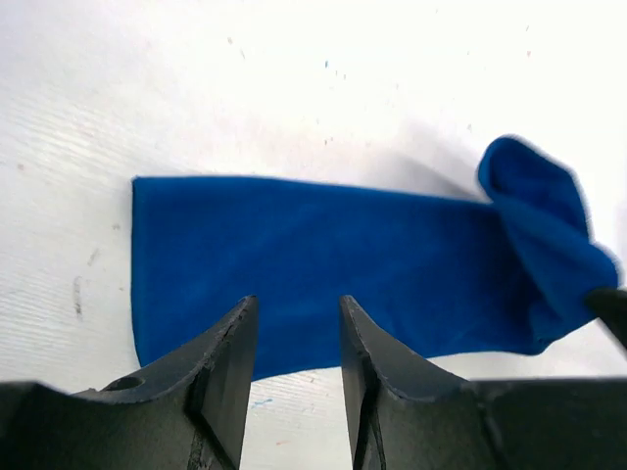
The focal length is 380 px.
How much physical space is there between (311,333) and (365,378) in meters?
0.224

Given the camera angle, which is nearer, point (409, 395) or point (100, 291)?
point (409, 395)

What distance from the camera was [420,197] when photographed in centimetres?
33.6

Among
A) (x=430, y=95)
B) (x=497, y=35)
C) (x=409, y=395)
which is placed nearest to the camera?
(x=409, y=395)

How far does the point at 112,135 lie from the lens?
0.243m

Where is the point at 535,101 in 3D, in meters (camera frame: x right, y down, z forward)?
(0.237, -0.150, 0.415)

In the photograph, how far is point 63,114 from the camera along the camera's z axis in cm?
23.2

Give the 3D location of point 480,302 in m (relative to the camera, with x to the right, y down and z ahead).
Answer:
(0.154, 0.061, 0.363)

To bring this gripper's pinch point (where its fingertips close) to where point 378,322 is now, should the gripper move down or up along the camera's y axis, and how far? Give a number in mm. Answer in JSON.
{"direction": "down", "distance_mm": 46}

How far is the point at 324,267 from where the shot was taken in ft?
0.983

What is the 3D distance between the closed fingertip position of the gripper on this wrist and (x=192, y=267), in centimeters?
13.6

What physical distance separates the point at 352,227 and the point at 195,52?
0.564 feet

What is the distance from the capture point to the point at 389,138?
0.334 m

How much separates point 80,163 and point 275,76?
149 mm

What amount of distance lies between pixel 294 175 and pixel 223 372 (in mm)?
222

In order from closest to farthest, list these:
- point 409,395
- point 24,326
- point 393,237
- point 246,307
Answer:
point 409,395
point 246,307
point 24,326
point 393,237

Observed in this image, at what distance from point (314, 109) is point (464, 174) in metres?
0.165

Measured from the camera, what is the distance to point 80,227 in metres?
0.236

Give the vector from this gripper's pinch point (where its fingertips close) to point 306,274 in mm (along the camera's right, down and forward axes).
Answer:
(-2, 4, 145)

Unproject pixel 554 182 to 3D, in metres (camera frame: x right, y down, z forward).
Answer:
(0.156, -0.037, 0.252)

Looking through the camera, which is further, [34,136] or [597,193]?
[597,193]

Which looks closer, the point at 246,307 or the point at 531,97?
the point at 246,307

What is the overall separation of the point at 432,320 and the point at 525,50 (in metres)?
0.310

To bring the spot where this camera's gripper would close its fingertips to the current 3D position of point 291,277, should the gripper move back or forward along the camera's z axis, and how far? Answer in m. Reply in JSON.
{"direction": "forward", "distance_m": 0.140}

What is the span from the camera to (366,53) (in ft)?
1.063

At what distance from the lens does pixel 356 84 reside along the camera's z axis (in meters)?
0.320

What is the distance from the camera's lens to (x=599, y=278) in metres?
0.217
